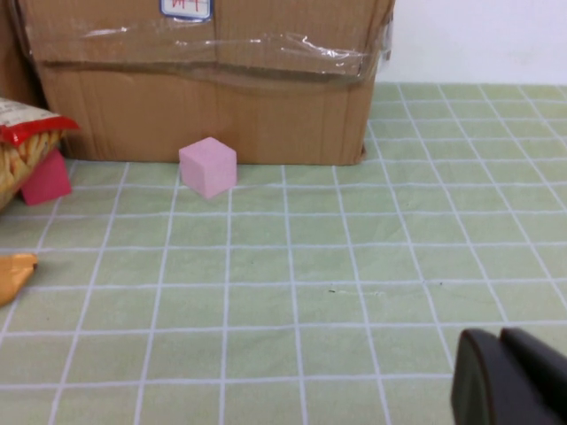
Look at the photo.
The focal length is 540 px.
Measure how far pixel x=530, y=201 and pixel x=562, y=118 are from each other.
Options: 79.7 cm | 17.6 cm | 37.4 cm | 8.3 cm
-> 17.6 cm
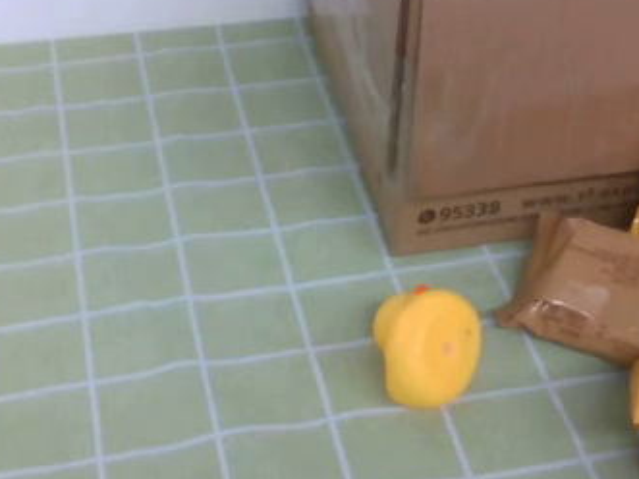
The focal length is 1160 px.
Measure how far pixel x=361, y=327 and pixel x=392, y=31 are from each other.
Options: 5.0 cm | 3.1 cm | 8.2 cm | 13.2 cm
-> 13.2 cm
